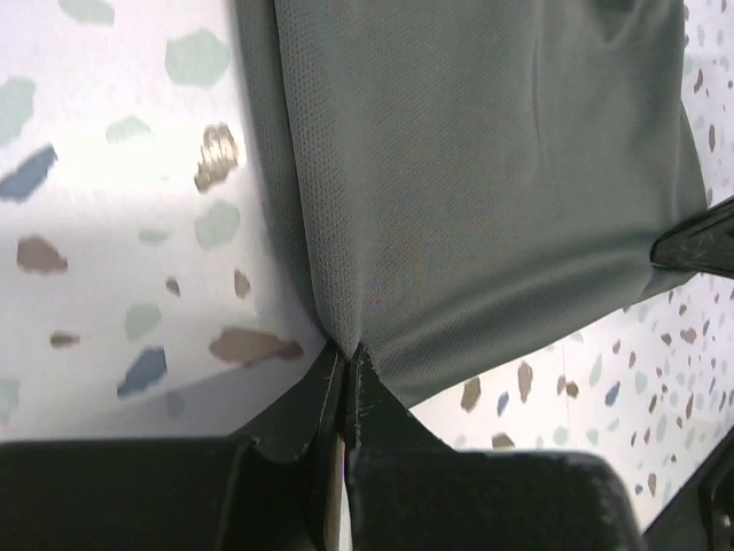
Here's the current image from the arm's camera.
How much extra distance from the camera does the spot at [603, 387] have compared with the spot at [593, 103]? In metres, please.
0.046 metres

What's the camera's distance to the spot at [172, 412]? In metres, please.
0.130 metres

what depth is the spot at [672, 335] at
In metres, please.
0.325 metres

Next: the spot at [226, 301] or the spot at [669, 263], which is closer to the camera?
the spot at [226, 301]

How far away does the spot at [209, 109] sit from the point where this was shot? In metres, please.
0.130 metres

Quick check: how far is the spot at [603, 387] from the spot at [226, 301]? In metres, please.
0.239 metres

